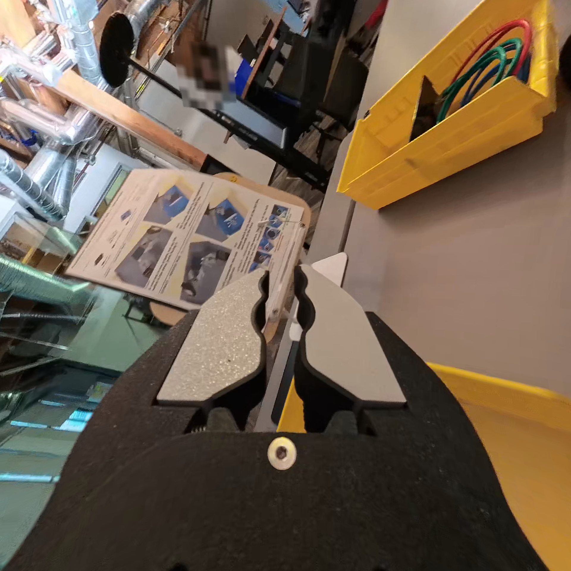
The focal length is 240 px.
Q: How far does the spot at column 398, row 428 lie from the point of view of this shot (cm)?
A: About 5.8 cm
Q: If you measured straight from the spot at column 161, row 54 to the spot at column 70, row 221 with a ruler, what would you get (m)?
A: About 3.855 m
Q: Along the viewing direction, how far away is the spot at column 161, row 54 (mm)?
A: About 4589 mm
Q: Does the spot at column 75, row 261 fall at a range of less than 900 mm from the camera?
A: Yes
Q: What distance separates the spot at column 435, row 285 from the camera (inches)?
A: About 13.7 in
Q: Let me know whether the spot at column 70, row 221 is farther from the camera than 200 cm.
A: Yes
